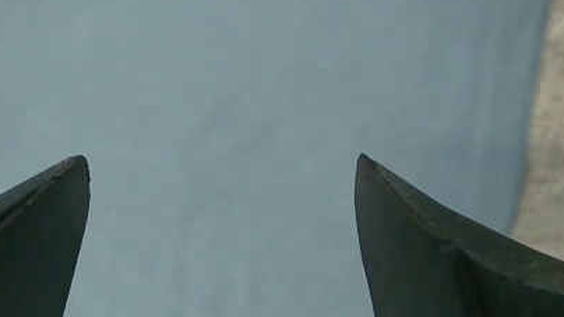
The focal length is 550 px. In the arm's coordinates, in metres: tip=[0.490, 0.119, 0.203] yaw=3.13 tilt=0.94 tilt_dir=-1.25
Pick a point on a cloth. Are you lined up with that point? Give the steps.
Cloth: pixel (242, 49)
Spot straight below the gripper: (365, 131)
Offset right in the image ≈ -0.078 m
Offset up in the image ≈ 0.050 m
Image right, in the arm's axes = (cos(yaw), sin(yaw)) = (cos(3.13), sin(3.13)) = (-1.000, 0.012)
Image up, in the arm's axes = (-sin(yaw), cos(yaw)) = (-0.012, -1.000)
Move = offset right × image right + offset up × image up = -0.078 × (-1.000, 0.012) + 0.050 × (-0.012, -1.000) = (0.077, -0.051) m
Target = tip + move = (0.490, 0.119) + (0.077, -0.051) = (0.567, 0.068) m
Distance to move = √(0.077² + (-0.051)²) = 0.092 m
Lined up (within 0.02 m)? 0.092 ≥ 0.02, so no
